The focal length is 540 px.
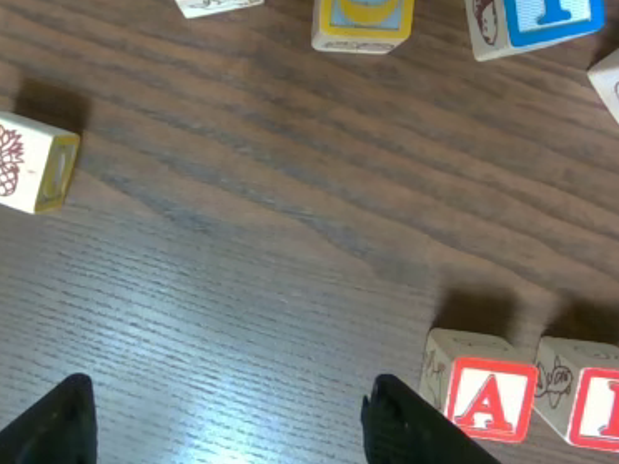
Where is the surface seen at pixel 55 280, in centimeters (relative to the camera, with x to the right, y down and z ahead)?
(-10.5, 2.0, 21.2)

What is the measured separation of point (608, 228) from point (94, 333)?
0.686ft

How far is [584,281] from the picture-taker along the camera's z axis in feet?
0.759

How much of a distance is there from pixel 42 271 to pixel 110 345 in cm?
4.2

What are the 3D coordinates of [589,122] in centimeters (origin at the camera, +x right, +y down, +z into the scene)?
(10.4, -4.2, 22.1)

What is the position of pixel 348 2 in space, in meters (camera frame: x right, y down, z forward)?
(0.012, -0.074, 0.176)

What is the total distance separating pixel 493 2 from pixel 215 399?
182mm

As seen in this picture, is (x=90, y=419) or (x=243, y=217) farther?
(x=243, y=217)

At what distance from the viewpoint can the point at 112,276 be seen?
214 mm

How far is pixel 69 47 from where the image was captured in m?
0.197

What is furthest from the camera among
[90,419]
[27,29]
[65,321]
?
[65,321]

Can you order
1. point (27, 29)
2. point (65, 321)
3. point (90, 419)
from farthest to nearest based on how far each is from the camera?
point (65, 321), point (27, 29), point (90, 419)

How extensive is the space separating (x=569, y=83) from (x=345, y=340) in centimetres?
13.0

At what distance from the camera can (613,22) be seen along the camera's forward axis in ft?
0.705

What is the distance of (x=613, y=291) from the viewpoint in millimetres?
233

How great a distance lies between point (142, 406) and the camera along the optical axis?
0.735ft

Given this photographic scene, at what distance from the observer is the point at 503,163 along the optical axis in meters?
0.220

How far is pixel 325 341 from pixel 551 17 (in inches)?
5.52

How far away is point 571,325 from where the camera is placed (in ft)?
0.767

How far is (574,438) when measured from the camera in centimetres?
20.9

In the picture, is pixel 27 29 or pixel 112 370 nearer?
pixel 27 29

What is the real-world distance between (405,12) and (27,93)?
144mm

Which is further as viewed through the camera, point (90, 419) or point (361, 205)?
point (361, 205)
